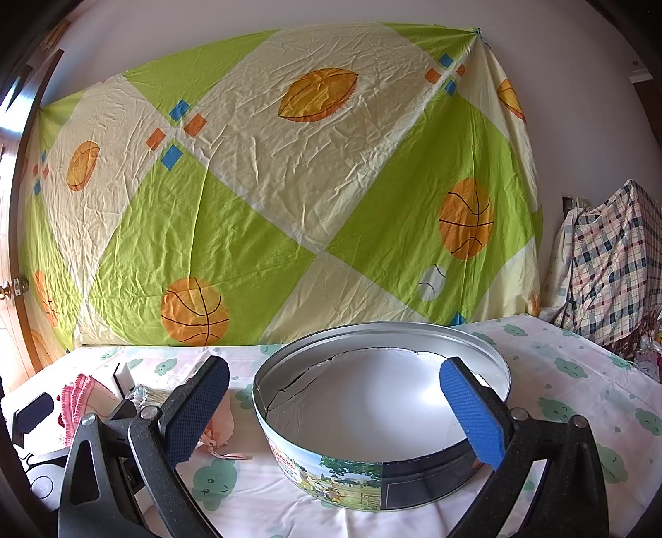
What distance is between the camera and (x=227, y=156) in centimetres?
36.5

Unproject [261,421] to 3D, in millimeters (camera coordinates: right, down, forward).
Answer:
(-58, 110, 177)

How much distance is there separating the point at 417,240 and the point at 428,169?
0.14 m

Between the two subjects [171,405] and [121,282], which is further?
[121,282]

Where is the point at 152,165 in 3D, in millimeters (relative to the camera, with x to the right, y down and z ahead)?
(-339, -223, 347)

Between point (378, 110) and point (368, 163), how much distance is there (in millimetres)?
113

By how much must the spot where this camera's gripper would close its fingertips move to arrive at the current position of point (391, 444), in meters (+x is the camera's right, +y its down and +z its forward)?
(0.055, 0.118, 0.078)

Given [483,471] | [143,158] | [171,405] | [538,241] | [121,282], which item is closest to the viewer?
[171,405]

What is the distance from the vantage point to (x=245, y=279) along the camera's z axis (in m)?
0.42

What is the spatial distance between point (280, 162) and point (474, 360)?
0.41 metres

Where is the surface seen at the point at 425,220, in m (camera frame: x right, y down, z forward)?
(0.173, -0.122, 0.447)

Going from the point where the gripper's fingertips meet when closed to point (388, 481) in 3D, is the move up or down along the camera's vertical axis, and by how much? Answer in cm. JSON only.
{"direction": "down", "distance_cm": 9.0}

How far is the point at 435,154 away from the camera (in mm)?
414

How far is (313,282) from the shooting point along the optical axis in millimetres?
447

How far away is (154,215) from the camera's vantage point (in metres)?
0.37

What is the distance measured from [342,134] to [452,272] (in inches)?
12.96

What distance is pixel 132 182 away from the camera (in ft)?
1.14

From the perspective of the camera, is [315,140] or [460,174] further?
[460,174]

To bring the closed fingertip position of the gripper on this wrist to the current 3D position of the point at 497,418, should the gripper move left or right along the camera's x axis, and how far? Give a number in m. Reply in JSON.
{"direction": "right", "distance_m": 0.053}

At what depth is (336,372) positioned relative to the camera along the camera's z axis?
0.35 metres

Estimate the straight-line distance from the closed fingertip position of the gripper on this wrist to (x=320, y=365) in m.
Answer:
0.25

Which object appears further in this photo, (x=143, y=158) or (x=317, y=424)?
(x=143, y=158)

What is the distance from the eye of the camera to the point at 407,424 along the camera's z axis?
0.766 feet

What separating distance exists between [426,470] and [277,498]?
0.13 meters

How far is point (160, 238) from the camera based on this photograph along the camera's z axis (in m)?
0.38

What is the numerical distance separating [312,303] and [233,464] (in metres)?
0.31

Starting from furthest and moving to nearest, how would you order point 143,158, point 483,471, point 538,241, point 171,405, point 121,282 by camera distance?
1. point 538,241
2. point 121,282
3. point 143,158
4. point 483,471
5. point 171,405
